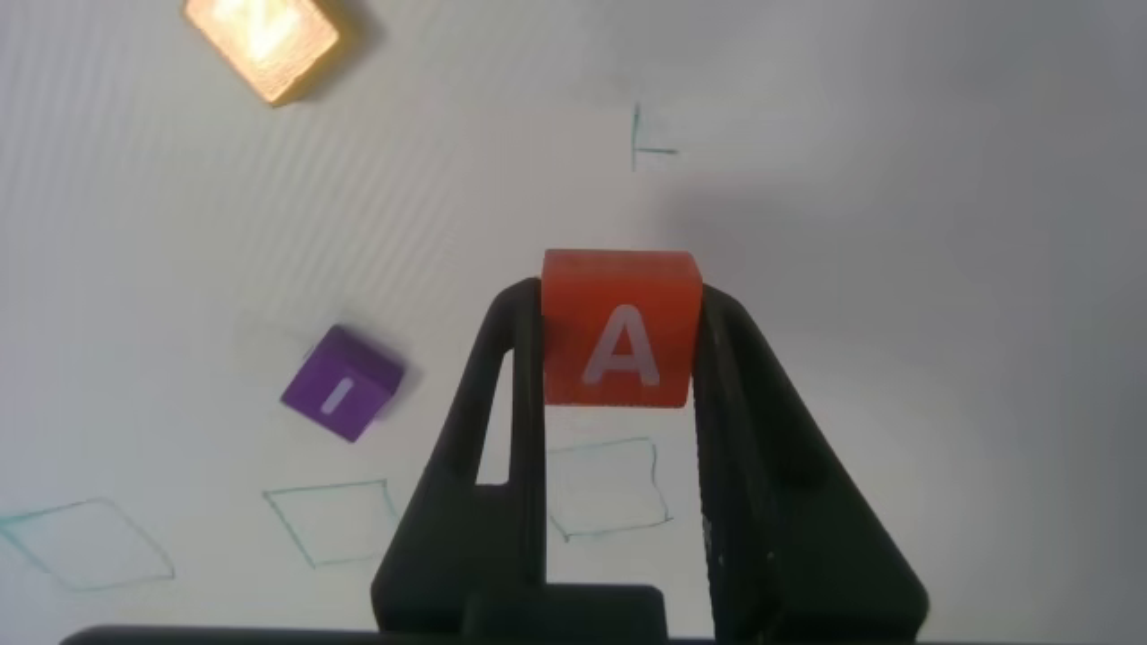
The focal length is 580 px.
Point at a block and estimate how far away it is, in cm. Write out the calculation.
Position in the image: (619, 334)
Edges: (619, 405), (622, 251)
Apparent size = sqrt((622 - 619)^2 + (405 - 251)^2) = 154 px
True size ≈ 3.2 cm
Distance from the camera = focal length * true size / apparent size = 580 * 3.2 / 154 = 12.1 cm
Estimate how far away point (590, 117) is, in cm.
16.7
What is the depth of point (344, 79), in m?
0.163
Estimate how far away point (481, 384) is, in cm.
9.9
